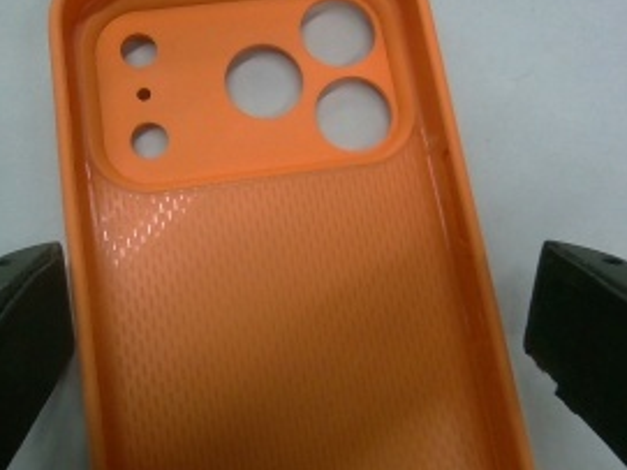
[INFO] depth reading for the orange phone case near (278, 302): 10 cm
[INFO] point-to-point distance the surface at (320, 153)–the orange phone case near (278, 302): 3 cm
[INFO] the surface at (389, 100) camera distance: 11 cm
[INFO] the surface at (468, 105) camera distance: 12 cm
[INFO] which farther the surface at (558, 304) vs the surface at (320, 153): The surface at (320, 153)
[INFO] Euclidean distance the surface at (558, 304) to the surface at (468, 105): 5 cm
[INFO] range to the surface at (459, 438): 10 cm
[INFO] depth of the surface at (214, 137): 10 cm
